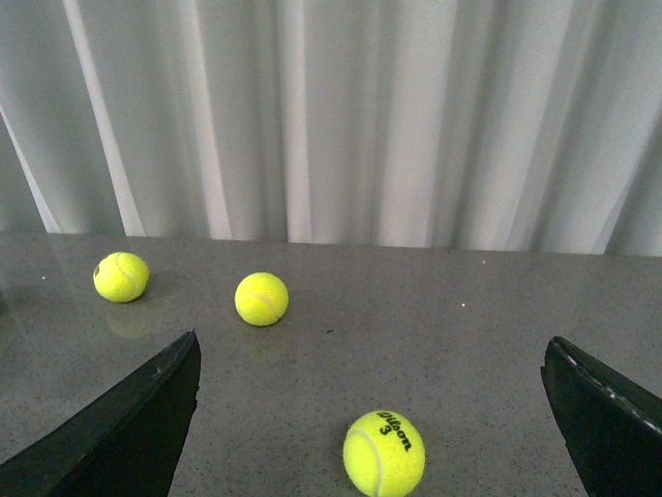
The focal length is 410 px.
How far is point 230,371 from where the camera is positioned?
0.466 metres

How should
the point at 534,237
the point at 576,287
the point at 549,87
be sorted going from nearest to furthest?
1. the point at 549,87
2. the point at 576,287
3. the point at 534,237

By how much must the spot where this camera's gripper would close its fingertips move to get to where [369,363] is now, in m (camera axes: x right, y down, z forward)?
(0.036, 0.105, 0.377)

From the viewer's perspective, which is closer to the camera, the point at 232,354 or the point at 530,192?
the point at 232,354

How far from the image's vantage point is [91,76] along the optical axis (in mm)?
581

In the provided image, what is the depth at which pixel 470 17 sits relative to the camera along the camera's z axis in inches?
21.73

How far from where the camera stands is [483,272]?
0.653 metres

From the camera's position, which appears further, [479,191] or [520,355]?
[479,191]

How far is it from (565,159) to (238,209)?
541 mm

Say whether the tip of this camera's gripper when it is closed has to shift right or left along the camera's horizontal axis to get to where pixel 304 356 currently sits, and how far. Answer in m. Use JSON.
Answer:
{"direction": "left", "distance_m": 0.040}

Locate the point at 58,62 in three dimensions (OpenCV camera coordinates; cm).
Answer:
(-40.7, -28.5, 60.8)

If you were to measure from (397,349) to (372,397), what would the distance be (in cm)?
8.1

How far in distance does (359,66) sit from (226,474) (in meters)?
0.535

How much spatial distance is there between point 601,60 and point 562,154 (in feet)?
0.450

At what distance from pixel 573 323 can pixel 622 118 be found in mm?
315

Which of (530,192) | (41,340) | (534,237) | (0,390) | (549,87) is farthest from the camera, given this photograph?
(534,237)

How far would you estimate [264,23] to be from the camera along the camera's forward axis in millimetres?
572

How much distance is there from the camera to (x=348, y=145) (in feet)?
2.124

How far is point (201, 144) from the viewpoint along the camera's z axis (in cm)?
64.6

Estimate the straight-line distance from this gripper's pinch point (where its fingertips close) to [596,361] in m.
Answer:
0.051

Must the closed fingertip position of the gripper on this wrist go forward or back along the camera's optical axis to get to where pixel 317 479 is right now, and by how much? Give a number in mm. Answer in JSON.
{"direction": "forward", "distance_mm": 257}

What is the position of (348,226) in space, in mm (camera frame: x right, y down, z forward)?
(29, -48, 726)

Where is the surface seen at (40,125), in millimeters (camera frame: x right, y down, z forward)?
(-453, -199, 636)

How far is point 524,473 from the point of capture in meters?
0.363

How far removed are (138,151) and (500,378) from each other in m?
0.618

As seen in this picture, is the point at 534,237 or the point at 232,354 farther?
the point at 534,237

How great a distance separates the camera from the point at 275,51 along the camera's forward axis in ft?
1.921
